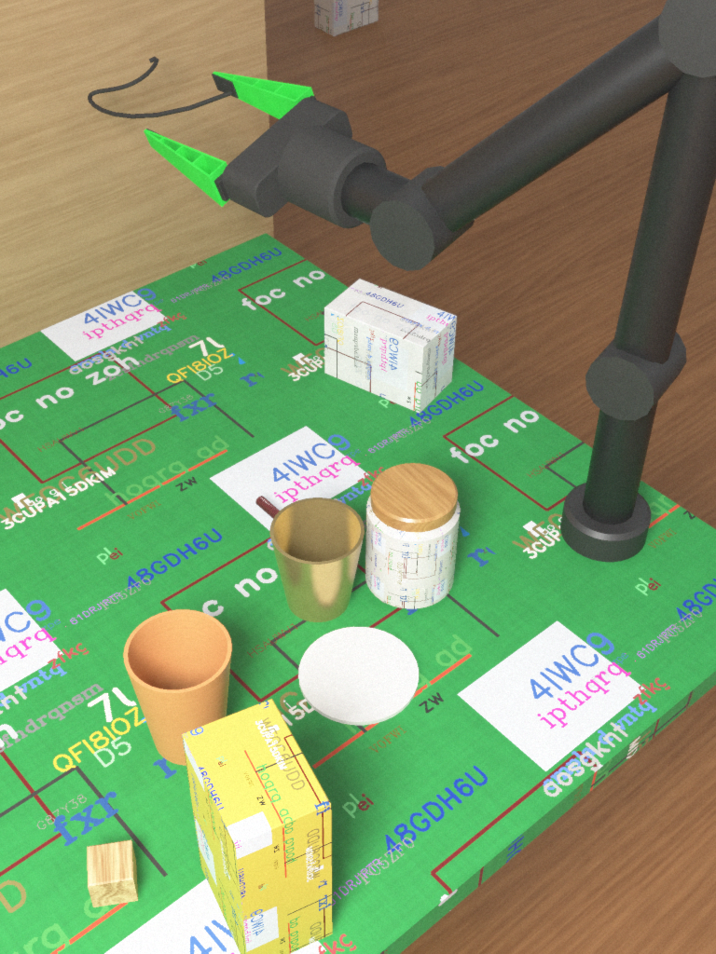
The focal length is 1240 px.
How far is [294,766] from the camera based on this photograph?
0.758 meters

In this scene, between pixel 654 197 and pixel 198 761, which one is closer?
pixel 198 761

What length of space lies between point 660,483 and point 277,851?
148.9 cm

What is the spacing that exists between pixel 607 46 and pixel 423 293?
133.6 cm

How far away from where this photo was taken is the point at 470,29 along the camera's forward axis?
349.2 centimetres

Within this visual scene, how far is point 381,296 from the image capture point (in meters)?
1.267

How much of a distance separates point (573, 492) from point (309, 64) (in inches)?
97.45

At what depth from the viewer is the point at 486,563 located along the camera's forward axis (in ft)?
3.638

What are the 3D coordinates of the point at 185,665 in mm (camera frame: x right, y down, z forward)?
(-134, 146, 957)

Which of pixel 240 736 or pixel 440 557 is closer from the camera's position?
pixel 240 736

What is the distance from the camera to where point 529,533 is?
113.7cm

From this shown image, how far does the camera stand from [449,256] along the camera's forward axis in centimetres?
262.4

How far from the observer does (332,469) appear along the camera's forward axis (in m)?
1.199

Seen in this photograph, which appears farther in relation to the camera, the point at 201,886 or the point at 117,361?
the point at 117,361

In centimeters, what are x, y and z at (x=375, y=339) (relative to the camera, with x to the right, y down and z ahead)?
(1.7, -13.8, 123.7)

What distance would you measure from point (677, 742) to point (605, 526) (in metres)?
0.737

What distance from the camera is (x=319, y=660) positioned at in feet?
3.348
